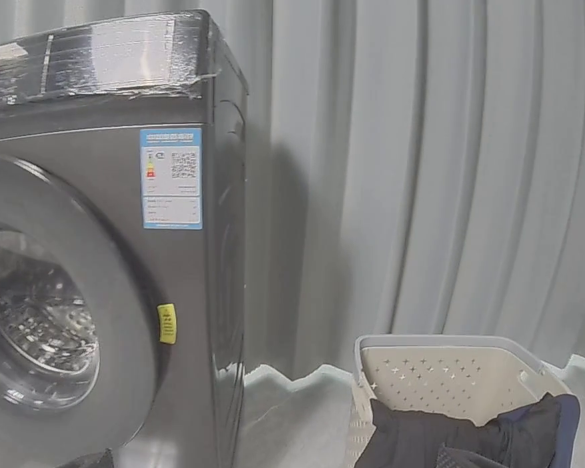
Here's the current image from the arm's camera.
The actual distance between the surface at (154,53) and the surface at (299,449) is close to 86 centimeters.
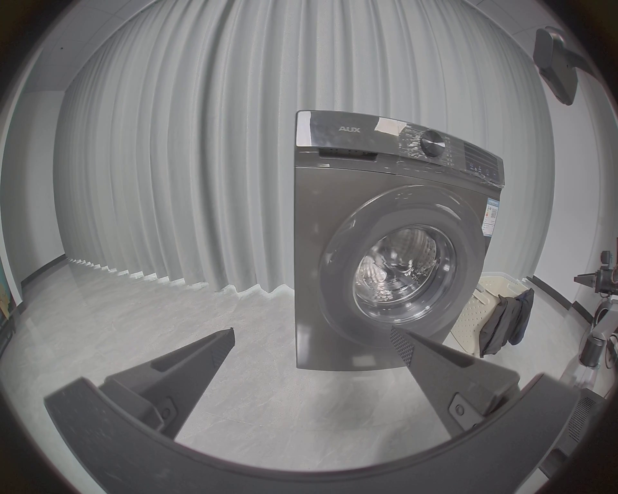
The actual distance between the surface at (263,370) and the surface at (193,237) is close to 89 centimeters.
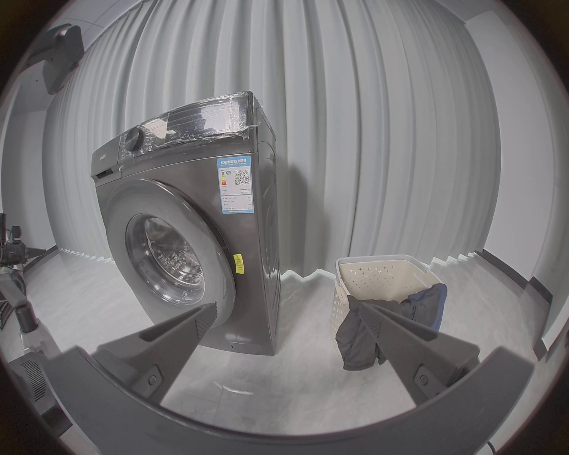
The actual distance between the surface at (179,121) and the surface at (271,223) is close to 36 centimeters.
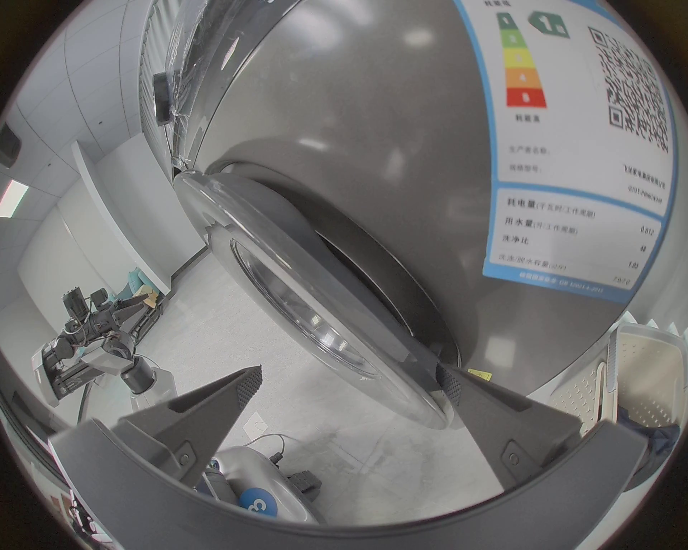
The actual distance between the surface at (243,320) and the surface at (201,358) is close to 40 centimeters.
